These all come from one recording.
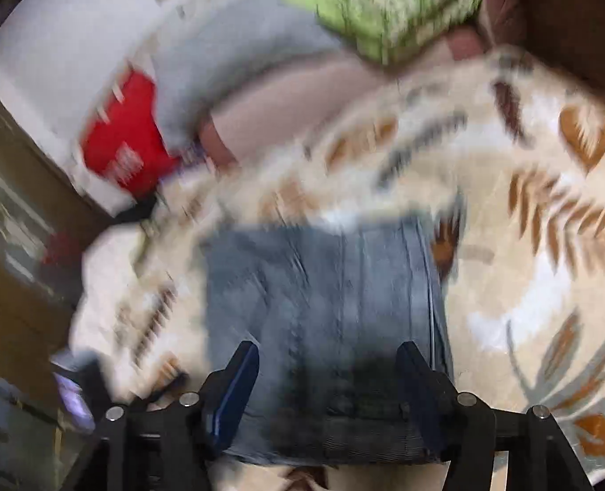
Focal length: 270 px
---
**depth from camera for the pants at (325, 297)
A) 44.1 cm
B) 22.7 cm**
B

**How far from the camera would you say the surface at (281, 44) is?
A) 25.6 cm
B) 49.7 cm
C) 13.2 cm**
B

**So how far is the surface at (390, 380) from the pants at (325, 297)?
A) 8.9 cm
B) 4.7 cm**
A

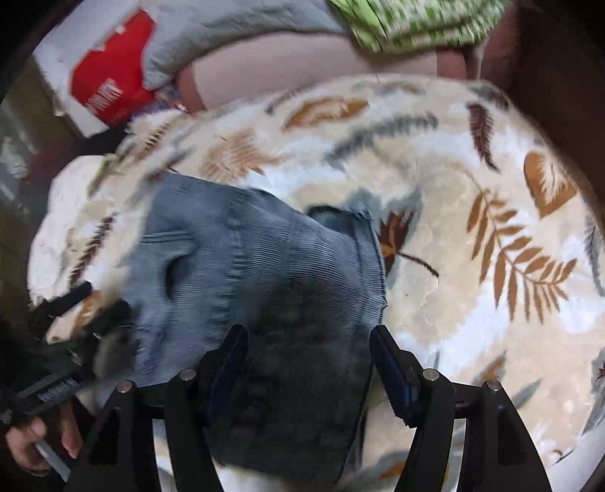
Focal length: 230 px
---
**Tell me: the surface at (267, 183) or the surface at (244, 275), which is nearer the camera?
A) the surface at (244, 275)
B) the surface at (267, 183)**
A

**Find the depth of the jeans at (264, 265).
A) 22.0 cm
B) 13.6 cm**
B

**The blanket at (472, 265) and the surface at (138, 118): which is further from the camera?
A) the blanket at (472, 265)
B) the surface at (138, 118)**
B

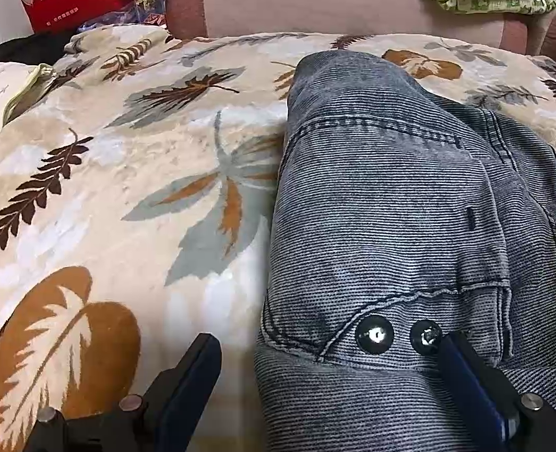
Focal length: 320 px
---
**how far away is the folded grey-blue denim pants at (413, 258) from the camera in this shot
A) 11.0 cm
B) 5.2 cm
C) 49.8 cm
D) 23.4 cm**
A

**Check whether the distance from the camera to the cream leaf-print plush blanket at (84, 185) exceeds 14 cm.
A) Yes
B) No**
A

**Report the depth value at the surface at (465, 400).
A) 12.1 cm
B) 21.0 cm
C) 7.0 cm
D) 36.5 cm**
C

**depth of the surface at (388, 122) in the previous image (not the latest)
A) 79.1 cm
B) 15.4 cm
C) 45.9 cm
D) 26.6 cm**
D

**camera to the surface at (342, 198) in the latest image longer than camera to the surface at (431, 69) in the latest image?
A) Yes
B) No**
B

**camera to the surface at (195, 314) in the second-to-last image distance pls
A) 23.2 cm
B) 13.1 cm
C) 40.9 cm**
B

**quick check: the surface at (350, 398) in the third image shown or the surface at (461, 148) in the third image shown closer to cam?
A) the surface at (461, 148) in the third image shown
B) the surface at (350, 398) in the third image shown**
B

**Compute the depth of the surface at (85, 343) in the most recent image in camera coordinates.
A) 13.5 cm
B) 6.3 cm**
A

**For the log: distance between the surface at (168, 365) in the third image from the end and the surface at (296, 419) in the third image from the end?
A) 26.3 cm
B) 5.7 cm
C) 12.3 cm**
A

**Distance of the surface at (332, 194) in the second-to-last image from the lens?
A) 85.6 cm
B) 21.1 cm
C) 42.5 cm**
B

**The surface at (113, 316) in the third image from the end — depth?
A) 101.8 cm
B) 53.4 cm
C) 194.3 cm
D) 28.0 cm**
B

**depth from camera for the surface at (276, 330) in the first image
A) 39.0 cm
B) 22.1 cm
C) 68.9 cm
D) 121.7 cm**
B

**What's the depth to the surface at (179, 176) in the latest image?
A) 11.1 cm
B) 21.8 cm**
B

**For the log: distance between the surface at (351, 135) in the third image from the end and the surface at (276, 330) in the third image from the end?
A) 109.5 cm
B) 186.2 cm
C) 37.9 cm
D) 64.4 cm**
C

